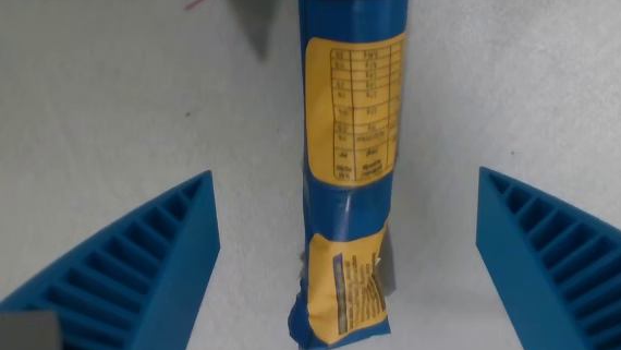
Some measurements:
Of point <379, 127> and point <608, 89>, point <608, 89> is lower.
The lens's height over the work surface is 23 cm.
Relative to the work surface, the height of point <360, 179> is 4 cm.
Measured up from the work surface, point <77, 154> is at 0 cm.
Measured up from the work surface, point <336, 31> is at 3 cm.
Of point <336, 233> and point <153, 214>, point <153, 214> is higher.
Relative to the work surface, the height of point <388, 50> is 3 cm.
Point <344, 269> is 3 cm above the work surface.
